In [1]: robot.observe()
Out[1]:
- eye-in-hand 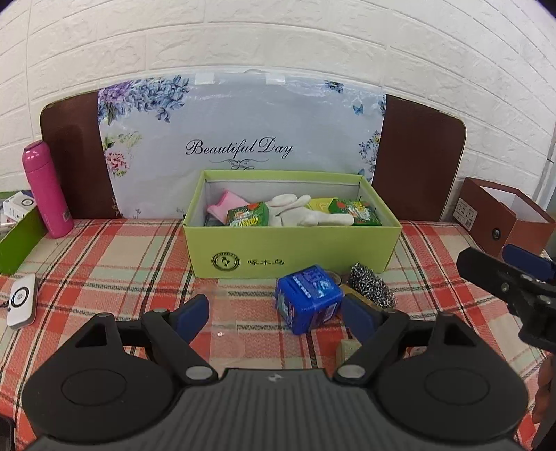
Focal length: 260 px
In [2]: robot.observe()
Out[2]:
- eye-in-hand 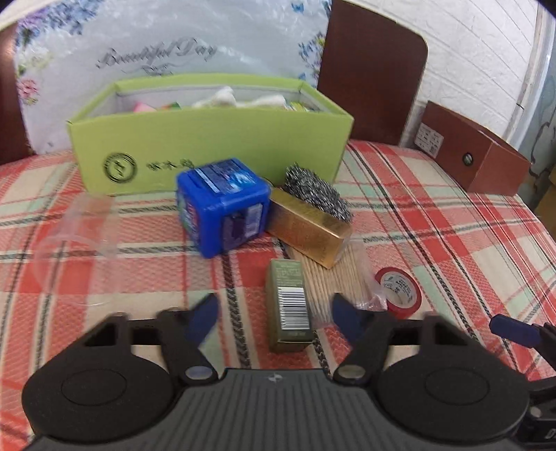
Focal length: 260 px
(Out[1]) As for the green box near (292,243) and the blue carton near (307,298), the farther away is the green box.
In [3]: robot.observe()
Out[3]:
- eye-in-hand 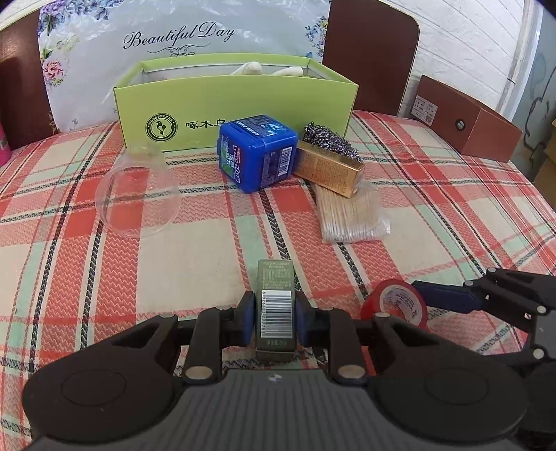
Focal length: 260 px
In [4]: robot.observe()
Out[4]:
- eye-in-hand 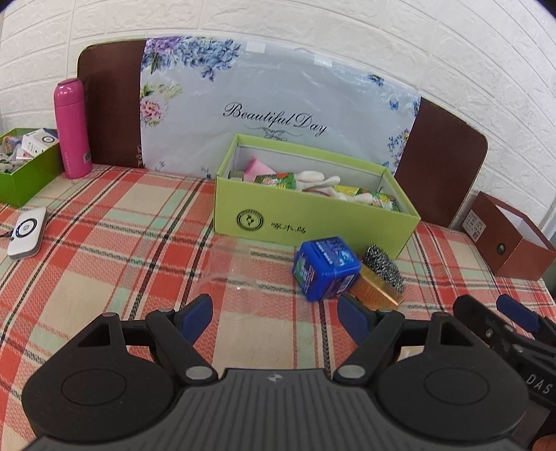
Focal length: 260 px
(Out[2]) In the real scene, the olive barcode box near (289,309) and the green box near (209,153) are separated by 16.0 cm, point to point.
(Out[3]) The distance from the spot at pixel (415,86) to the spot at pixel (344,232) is 51.4 cm.
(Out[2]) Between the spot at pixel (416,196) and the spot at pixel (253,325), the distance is 29.4 cm.
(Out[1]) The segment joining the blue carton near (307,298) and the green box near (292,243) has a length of 7.7 cm.
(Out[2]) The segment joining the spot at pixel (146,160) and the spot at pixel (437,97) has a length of 57.3 cm.
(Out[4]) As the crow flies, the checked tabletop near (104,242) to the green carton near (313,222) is 28.2 cm.
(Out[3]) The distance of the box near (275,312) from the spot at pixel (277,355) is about 2.3 cm.
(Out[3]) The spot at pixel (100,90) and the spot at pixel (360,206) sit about 43.0 cm from each other.
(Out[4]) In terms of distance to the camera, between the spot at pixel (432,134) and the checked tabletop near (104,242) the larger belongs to the spot at pixel (432,134).
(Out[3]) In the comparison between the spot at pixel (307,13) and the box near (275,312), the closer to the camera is the box near (275,312).
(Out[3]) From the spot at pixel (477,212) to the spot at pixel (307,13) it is 41.0 cm.
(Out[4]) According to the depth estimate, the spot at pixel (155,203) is 37.3 cm from the camera.
